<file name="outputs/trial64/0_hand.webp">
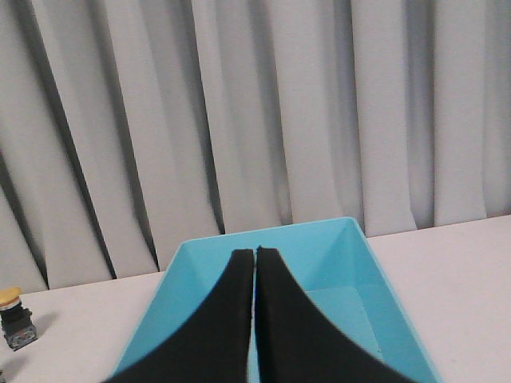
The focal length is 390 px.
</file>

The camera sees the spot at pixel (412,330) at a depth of 303 millimetres.
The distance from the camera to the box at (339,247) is 533 millimetres.
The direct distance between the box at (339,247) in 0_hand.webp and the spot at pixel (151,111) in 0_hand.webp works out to 341 millimetres.
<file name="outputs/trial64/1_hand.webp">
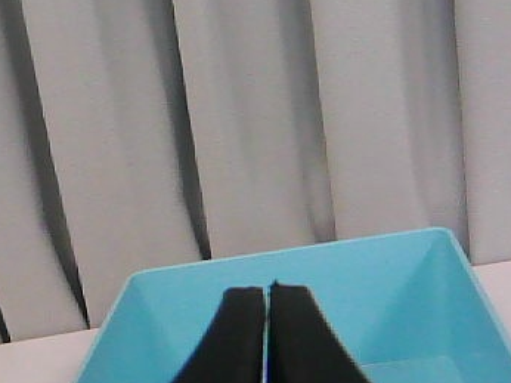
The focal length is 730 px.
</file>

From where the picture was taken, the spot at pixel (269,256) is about 537 millimetres away.
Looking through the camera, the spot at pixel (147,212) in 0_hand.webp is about 662 millimetres away.
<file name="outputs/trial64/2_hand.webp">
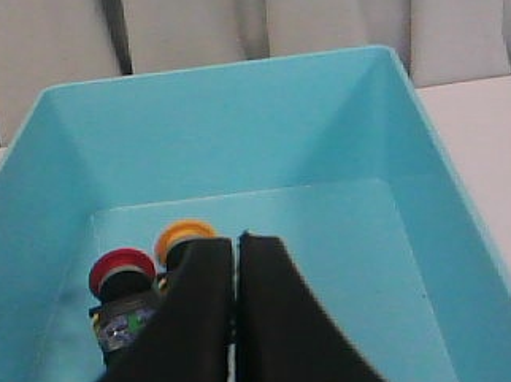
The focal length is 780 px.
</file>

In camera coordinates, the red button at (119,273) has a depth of 437 millimetres.
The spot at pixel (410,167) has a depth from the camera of 461 millimetres.
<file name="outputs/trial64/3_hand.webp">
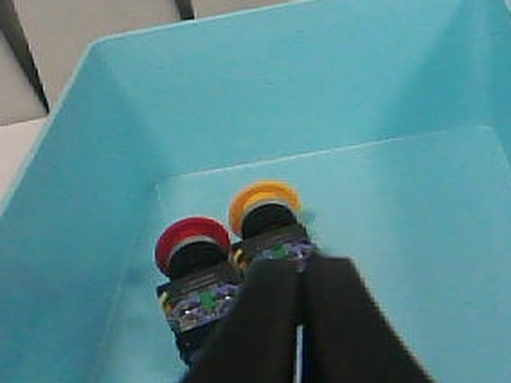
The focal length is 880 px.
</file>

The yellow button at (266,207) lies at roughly 445 millimetres from the camera.
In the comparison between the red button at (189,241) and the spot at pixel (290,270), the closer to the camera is the spot at pixel (290,270).
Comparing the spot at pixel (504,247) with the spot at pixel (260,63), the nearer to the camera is the spot at pixel (504,247).
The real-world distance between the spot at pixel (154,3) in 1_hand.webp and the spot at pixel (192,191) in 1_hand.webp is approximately 177 millimetres.
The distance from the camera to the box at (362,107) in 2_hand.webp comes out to 530 millimetres.
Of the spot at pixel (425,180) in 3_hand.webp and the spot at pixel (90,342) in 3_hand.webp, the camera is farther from the spot at pixel (425,180) in 3_hand.webp.
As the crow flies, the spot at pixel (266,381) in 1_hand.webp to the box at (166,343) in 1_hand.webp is 471 millimetres.
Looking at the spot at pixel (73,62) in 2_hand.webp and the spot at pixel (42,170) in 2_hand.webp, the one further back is the spot at pixel (73,62) in 2_hand.webp.
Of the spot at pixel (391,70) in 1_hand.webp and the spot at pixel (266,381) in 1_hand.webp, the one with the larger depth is the spot at pixel (391,70) in 1_hand.webp.
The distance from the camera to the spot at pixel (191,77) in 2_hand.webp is 517 millimetres.
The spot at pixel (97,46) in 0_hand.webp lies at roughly 595 millimetres from the camera.
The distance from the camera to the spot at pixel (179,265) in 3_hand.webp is 426 millimetres.
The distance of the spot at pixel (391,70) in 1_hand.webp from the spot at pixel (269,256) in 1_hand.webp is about 200 millimetres.
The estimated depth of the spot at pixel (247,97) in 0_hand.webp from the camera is 612 millimetres.
